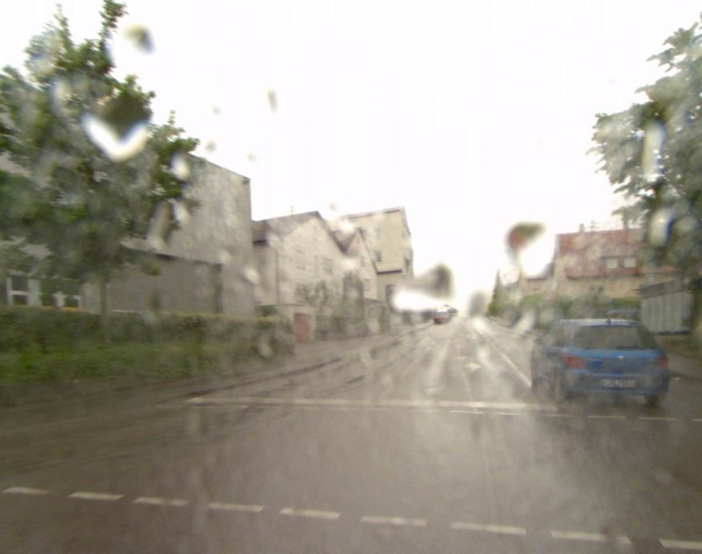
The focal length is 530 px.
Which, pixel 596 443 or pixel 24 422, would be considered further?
pixel 24 422

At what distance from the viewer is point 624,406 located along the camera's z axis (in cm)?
758

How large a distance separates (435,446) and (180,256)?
82.5ft

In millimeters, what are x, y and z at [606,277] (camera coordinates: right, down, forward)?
(25418, 256, 54075)

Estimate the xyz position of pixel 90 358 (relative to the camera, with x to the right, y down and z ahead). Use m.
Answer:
(-6.10, 1.92, 12.00)

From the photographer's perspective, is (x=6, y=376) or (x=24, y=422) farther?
(x=6, y=376)

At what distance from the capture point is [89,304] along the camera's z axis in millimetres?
23952

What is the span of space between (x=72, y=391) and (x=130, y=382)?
1.36 m

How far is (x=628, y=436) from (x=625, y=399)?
2.12 feet

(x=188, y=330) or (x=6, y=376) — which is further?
(x=188, y=330)

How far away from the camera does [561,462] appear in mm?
5994

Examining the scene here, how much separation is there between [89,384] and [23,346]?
219 centimetres

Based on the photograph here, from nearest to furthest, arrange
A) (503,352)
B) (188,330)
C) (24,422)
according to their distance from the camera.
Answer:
(24,422)
(188,330)
(503,352)

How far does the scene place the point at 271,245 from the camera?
139 ft

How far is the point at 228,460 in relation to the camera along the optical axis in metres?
6.32

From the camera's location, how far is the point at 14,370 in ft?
34.4

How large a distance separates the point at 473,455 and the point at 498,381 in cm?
667

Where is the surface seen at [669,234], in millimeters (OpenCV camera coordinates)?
(9825, -1221, 16978)

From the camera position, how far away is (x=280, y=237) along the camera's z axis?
41475mm

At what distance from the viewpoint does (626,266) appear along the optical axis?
177ft

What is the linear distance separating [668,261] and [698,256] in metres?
2.09

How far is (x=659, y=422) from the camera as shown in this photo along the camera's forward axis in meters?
7.48

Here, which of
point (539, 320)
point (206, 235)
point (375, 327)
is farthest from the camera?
point (539, 320)
